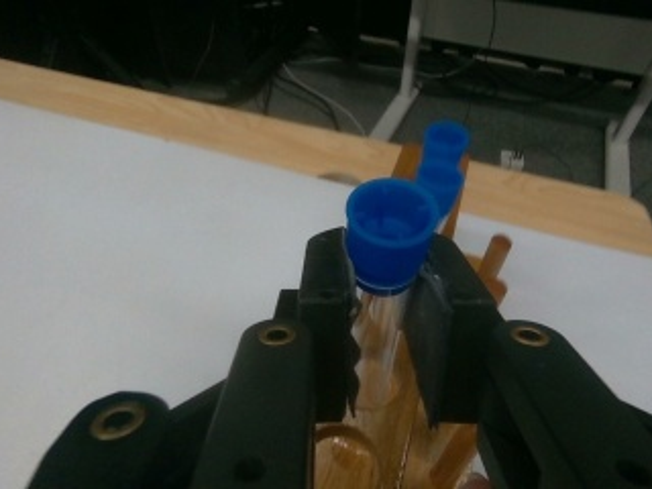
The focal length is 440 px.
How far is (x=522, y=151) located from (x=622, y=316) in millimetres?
1361

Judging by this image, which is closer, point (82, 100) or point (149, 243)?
point (149, 243)

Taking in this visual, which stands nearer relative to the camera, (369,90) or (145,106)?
(145,106)

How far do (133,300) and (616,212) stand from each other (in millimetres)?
367

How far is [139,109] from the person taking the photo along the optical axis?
18.18 inches

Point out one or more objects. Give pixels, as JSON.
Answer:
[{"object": "blue cap", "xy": [394, 235]}]

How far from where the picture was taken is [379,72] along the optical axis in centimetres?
185.9

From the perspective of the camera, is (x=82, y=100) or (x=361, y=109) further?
(x=361, y=109)

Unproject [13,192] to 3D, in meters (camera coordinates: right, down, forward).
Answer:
(-0.236, -0.039, 0.335)

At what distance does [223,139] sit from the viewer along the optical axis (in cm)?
42.5

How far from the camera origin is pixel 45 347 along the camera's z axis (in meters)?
0.244

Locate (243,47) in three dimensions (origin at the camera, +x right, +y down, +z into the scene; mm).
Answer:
(-286, -684, 1538)

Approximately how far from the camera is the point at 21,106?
423mm

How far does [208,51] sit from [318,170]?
4.265 feet

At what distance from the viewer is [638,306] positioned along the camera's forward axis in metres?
0.264

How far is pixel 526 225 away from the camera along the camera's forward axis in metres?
0.345

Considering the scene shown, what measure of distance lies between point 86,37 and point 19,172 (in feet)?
4.248

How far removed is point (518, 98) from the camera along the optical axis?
1.717m
